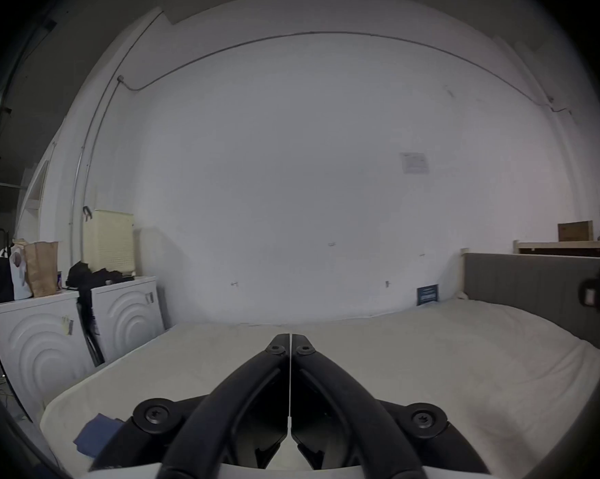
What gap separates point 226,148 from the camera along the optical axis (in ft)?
4.06

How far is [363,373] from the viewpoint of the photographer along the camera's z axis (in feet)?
1.72

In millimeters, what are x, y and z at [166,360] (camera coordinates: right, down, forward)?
(-570, 514, 595)

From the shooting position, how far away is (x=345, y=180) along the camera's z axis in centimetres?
117.7

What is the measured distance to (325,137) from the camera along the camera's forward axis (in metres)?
1.20

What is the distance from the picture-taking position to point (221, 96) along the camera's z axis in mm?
1266

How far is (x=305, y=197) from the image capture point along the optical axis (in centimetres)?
118.8

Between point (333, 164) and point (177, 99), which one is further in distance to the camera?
point (177, 99)

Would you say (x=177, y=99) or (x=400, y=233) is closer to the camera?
(x=400, y=233)

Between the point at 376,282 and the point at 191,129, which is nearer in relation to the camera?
the point at 376,282

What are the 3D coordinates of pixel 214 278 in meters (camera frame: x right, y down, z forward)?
(-0.570, 0.256, 1.203)

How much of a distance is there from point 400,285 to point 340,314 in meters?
0.43

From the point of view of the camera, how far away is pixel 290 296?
1.16m

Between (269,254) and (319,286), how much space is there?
1.195 ft

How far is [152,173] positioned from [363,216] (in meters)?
1.69

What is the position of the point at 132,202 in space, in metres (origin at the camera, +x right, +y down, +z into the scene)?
(-1.467, -0.351, 1.275)

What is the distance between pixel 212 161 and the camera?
48.86 inches

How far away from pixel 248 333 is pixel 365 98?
70.27 inches

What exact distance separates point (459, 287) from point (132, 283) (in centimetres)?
216.3

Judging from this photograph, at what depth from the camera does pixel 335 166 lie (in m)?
1.19

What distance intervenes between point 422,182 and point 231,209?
1.31m
